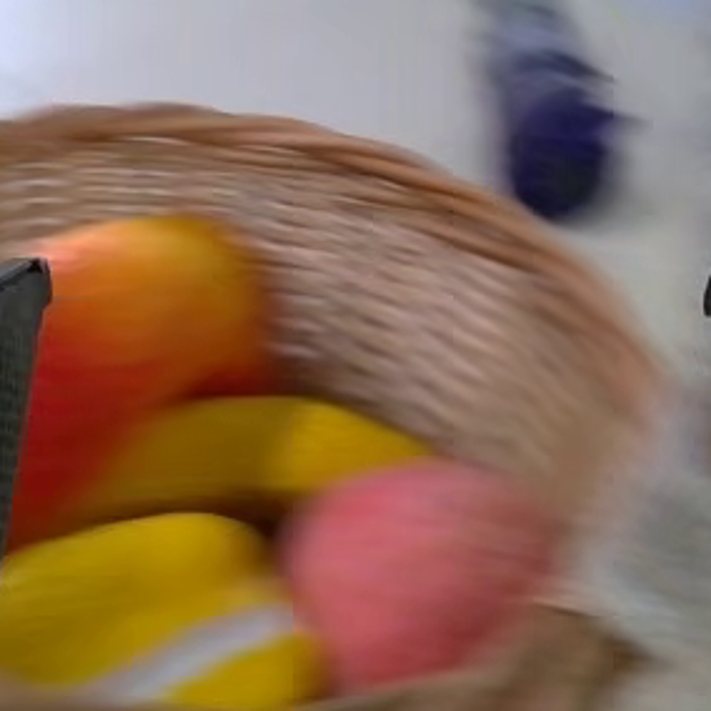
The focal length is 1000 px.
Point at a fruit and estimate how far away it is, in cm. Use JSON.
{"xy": [411, 562], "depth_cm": 18.6}
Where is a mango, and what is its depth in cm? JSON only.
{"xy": [229, 454], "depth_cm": 24.2}
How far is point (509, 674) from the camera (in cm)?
12.3
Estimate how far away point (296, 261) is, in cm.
28.3
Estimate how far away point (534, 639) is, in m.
0.12
